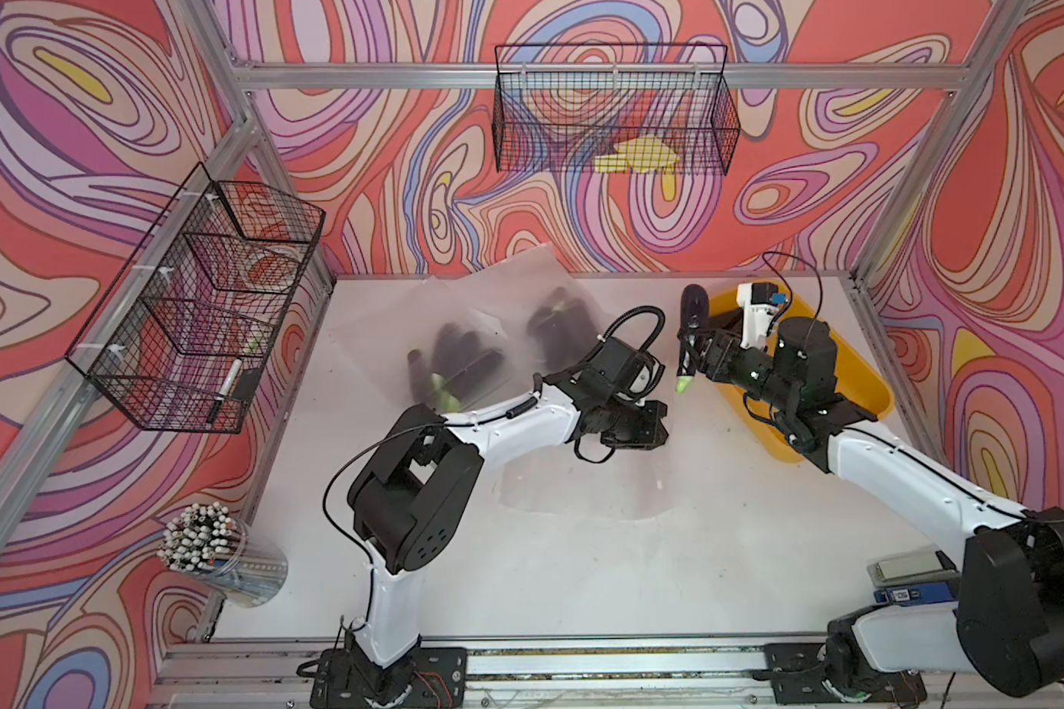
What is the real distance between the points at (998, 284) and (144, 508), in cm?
126.7
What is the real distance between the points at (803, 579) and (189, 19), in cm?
122.3
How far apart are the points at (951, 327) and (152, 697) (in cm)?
132.7
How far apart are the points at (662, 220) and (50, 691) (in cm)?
112.0
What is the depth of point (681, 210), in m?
1.144
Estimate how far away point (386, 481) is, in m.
0.518
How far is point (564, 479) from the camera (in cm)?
92.5
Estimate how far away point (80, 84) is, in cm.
64.3
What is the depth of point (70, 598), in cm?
62.4
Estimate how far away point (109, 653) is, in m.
0.676
